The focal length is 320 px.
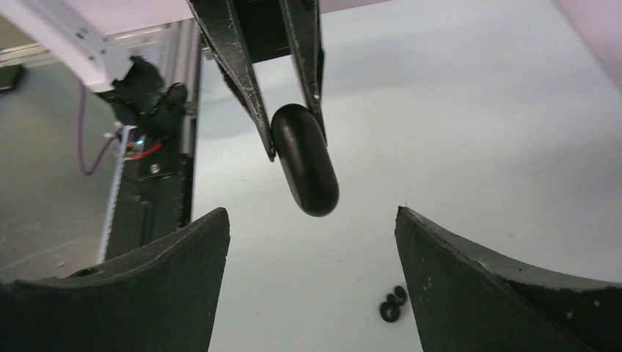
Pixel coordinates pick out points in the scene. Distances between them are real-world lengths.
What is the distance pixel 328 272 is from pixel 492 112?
368 millimetres

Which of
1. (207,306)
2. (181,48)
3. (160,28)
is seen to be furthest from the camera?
(160,28)

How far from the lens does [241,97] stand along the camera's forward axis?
190 millimetres

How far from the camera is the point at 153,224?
49.9cm

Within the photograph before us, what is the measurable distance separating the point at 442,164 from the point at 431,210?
7.8 cm

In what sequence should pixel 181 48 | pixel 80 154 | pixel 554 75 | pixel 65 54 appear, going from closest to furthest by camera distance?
pixel 65 54, pixel 554 75, pixel 80 154, pixel 181 48

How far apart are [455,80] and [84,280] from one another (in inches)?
23.64

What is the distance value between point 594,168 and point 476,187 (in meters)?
0.168

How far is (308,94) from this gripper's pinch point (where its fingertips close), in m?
0.069

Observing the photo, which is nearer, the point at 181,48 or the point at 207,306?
the point at 207,306

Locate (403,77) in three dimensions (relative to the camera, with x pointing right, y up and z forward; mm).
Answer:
(161, 181, 567)

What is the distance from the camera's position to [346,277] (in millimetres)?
427

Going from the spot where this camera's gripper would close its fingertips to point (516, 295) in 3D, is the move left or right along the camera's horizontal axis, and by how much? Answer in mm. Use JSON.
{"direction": "right", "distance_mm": 41}

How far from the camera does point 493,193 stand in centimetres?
45.1

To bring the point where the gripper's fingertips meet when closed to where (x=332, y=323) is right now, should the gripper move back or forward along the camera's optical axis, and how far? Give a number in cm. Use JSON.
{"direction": "forward", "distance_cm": 25.4}

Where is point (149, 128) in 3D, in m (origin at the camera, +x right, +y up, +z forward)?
(-0.273, 0.082, 0.524)

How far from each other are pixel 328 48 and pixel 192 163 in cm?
34.4

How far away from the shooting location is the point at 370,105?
1.802 feet

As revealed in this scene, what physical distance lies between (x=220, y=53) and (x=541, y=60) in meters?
0.601

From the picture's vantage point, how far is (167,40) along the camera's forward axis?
701mm

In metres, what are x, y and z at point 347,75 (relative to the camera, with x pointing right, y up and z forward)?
(0.063, 0.189, 0.588)

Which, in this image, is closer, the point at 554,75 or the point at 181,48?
the point at 554,75

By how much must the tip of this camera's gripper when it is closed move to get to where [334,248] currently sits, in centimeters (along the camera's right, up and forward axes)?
(3.1, -8.4, 29.7)

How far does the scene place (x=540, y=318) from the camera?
0.055m

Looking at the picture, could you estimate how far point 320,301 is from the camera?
41.8cm

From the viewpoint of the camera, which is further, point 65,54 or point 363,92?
point 363,92

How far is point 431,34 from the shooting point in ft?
1.987
